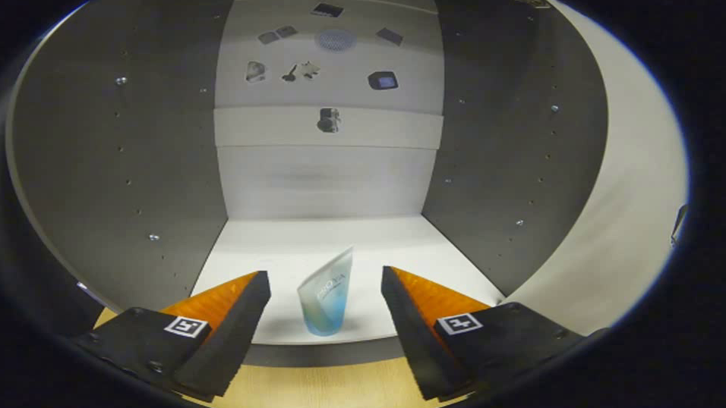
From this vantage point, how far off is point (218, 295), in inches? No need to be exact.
Its depth is about 4 in.

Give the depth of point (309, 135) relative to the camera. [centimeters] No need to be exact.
38 cm or so.

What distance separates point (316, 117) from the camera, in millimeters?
I'd say 370 mm.

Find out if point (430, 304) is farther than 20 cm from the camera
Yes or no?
No

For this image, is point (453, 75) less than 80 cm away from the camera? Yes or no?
Yes

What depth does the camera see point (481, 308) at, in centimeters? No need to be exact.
I'd estimate 10 cm.

